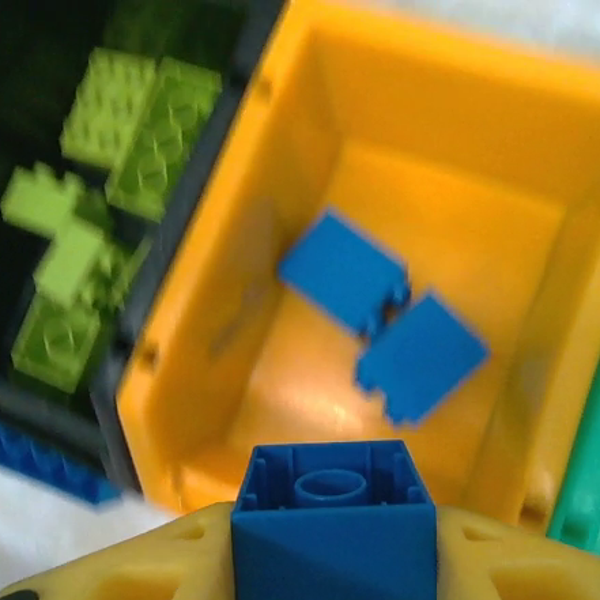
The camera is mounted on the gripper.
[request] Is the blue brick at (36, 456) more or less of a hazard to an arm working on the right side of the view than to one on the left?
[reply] Less.
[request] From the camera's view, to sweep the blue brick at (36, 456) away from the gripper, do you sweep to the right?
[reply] No.
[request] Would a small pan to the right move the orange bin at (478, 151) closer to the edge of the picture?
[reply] No.
